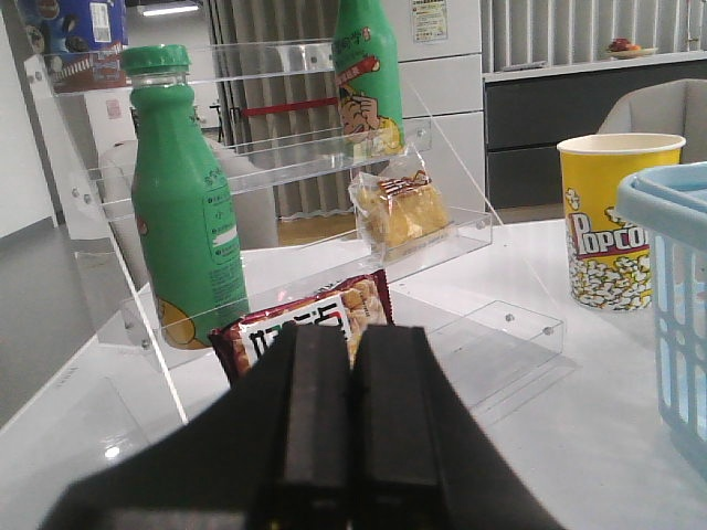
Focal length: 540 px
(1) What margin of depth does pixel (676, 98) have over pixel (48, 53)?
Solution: 1353 mm.
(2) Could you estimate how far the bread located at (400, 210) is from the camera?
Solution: 495 mm.
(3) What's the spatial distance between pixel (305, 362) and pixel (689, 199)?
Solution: 282 mm.
